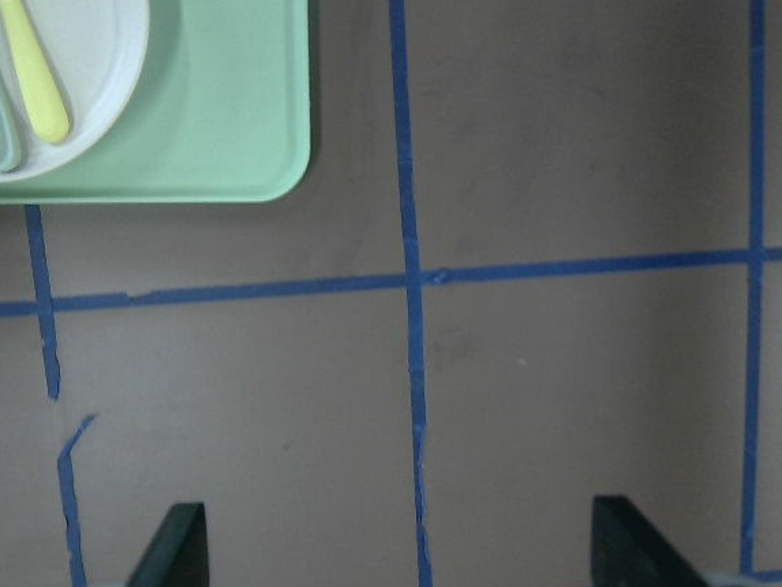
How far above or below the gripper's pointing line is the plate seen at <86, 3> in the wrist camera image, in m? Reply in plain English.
Relative to where the jaws point in the wrist view, the plate seen at <86, 3> is 0.208 metres up.
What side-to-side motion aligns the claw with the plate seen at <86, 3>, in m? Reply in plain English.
The lateral offset of the plate seen at <86, 3> from the gripper fingertips is 0.176 metres left.
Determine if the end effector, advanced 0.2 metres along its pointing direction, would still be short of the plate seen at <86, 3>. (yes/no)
Yes.
